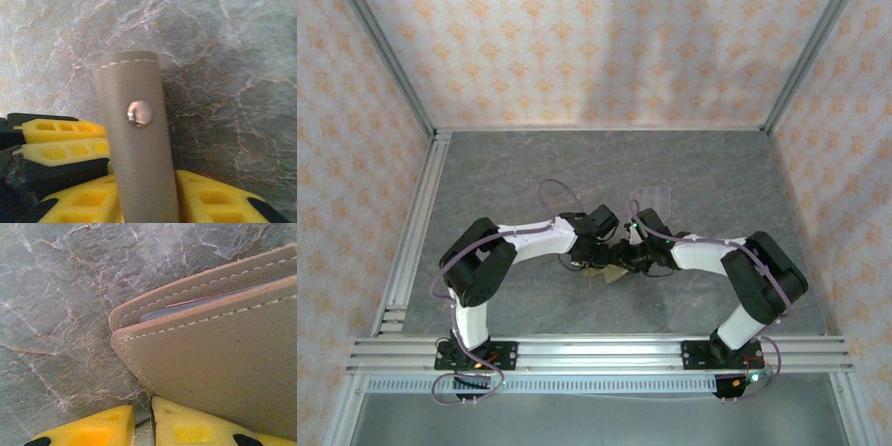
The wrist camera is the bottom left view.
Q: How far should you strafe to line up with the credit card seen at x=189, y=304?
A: 1.4 cm to the right.
